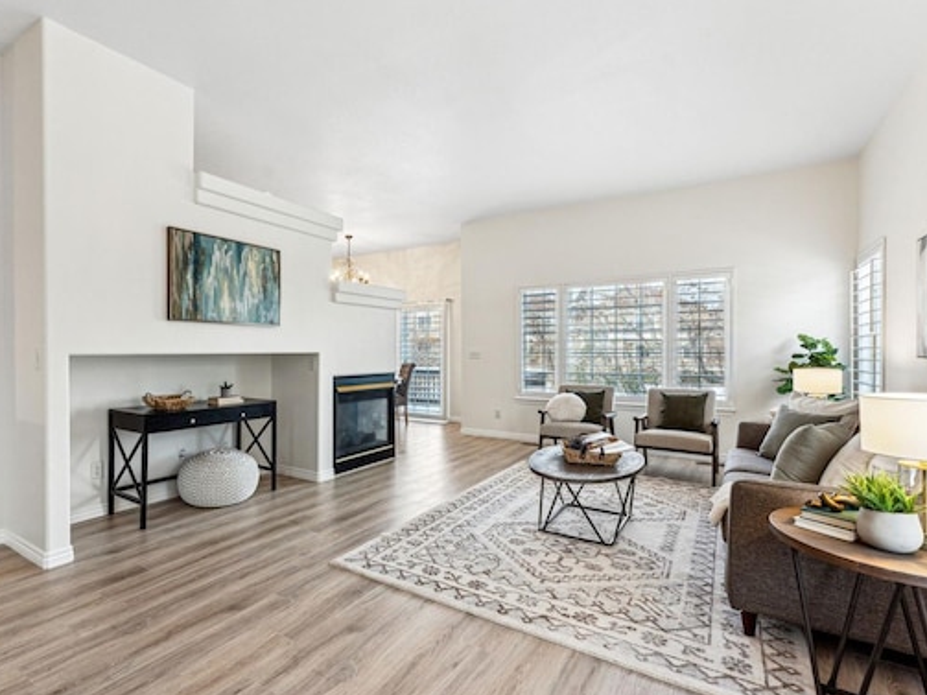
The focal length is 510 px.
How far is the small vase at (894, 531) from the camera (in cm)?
165.9
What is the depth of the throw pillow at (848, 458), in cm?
253.9
